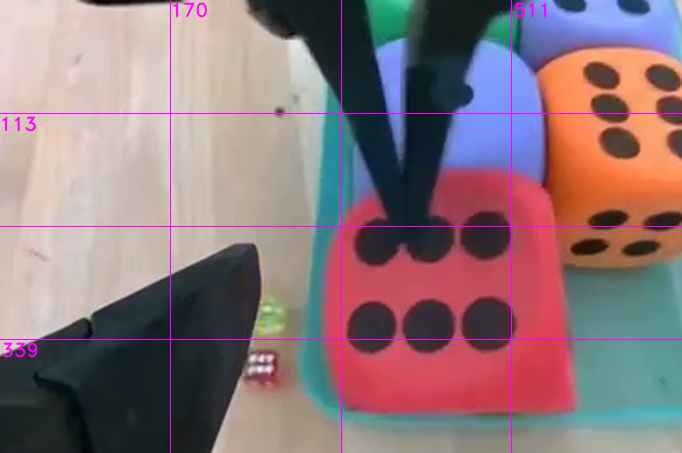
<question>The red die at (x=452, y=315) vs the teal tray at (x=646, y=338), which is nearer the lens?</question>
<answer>The red die is closer.</answer>
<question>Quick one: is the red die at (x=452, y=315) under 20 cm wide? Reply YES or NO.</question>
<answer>YES.</answer>
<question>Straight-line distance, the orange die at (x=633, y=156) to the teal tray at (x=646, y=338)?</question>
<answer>Just about 9.8 cm.</answer>
